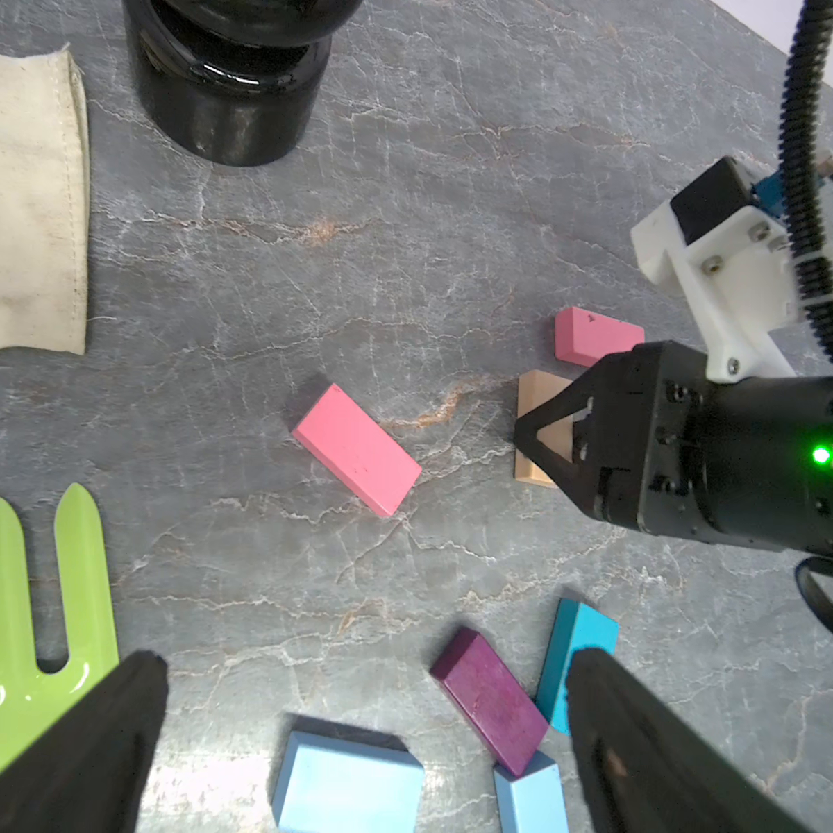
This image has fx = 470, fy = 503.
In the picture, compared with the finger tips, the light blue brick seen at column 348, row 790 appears lower.
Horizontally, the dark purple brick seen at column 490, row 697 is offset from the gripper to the right.
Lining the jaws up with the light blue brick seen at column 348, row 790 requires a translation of 0.3 centimetres to the left and 13.3 centimetres down.
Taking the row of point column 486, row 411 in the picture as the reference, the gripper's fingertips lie below it.
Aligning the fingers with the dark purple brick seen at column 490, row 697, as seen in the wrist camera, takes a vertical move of 12.9 centimetres down.
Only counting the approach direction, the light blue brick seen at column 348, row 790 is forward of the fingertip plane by 4.5 centimetres.
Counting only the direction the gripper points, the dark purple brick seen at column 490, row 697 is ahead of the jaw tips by 8.0 centimetres.
